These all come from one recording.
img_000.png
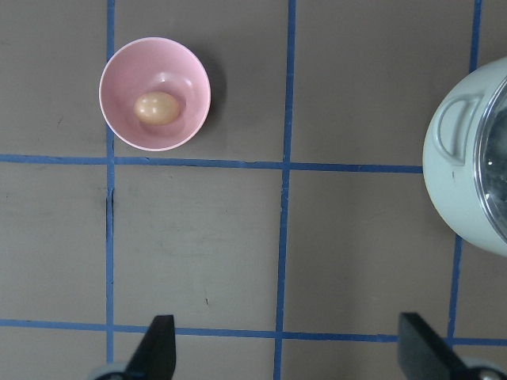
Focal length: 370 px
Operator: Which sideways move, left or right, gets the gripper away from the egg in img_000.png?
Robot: Right
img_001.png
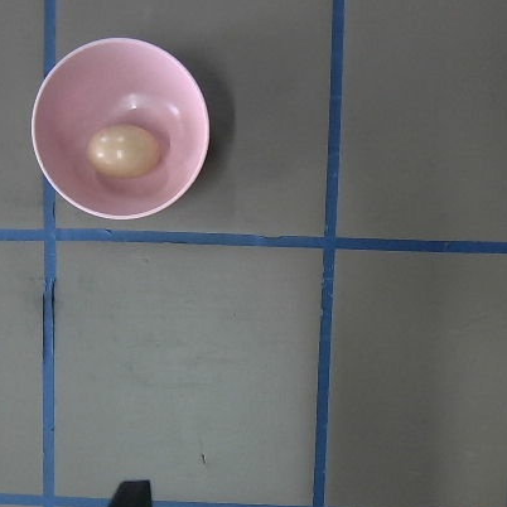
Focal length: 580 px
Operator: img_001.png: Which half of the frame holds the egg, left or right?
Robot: Left
